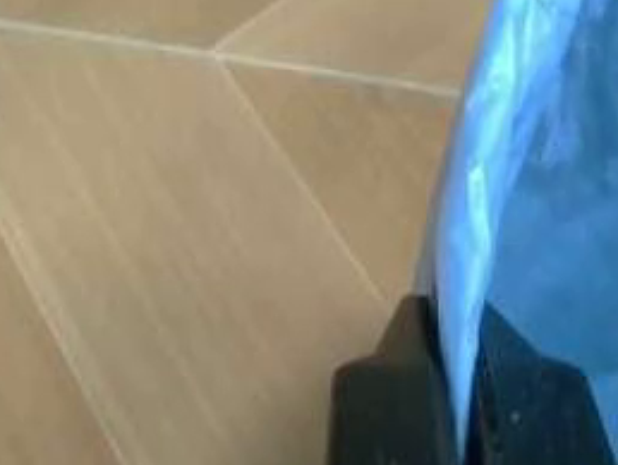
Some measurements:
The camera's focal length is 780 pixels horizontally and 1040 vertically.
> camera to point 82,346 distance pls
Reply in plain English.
The depth is 37.7cm.
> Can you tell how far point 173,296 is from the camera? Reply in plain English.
About 38.7cm.
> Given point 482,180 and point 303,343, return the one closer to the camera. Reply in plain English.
It looks like point 482,180 is nearer.
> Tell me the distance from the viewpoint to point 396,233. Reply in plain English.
It's roughly 39.7cm from the lens.
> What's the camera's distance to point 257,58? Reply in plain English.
It's 45.0cm away.
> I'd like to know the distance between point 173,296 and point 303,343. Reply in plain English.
My estimate is 6.7cm.
